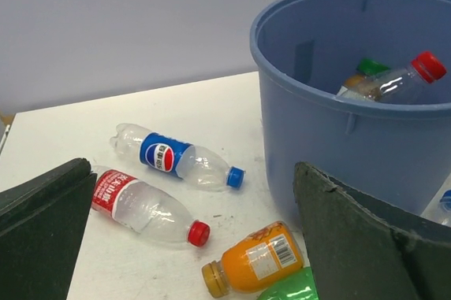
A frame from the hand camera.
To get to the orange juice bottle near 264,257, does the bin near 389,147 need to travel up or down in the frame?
down
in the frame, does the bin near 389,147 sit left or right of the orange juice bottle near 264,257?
right
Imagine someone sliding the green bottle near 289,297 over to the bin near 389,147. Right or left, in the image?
right
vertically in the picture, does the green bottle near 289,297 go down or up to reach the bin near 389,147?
up
